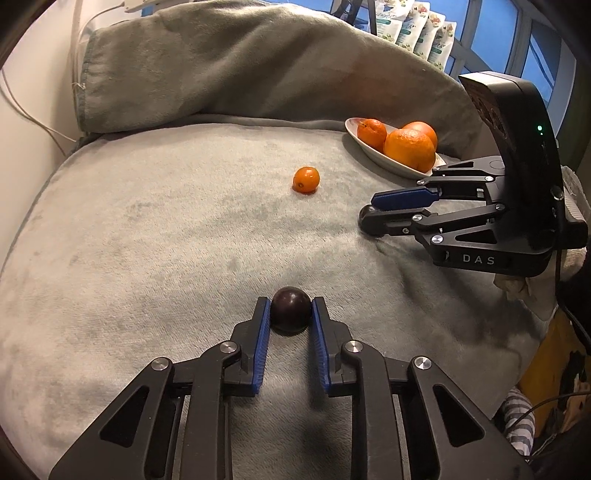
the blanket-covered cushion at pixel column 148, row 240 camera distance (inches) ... 5.5
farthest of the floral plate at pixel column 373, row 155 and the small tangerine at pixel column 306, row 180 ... floral plate
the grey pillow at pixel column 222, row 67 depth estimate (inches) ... 8.7
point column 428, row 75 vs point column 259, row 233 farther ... point column 428, row 75
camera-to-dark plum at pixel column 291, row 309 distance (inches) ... 4.3
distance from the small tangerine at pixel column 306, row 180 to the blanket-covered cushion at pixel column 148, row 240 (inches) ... 5.5
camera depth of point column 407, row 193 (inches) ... 6.5
